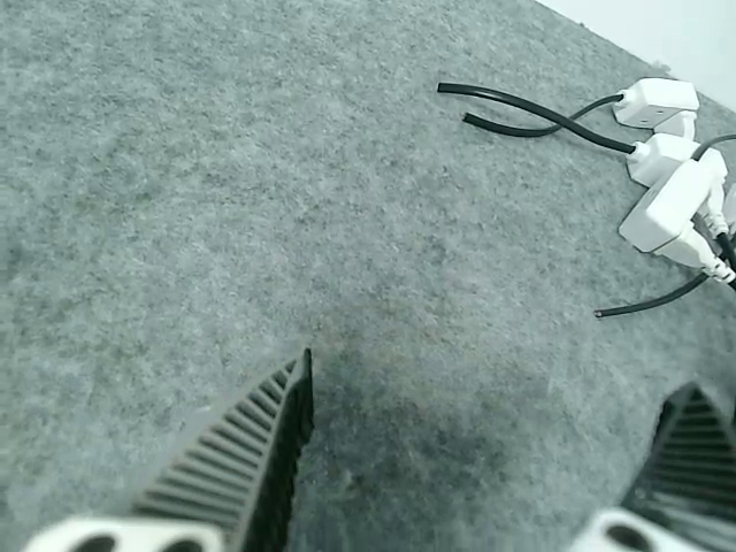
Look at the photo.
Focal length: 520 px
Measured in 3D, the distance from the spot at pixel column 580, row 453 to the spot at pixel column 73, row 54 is 26 cm.
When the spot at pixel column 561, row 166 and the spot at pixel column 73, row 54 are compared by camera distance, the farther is the spot at pixel column 561, row 166.
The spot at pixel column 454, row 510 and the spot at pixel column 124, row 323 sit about 13 cm from each other.
